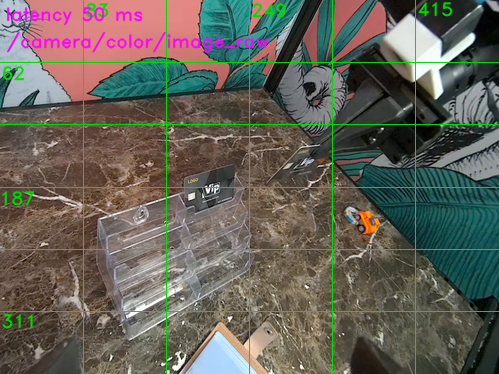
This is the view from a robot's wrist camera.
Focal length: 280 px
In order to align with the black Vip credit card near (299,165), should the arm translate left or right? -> right
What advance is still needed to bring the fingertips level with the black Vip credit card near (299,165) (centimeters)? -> 21.6 cm
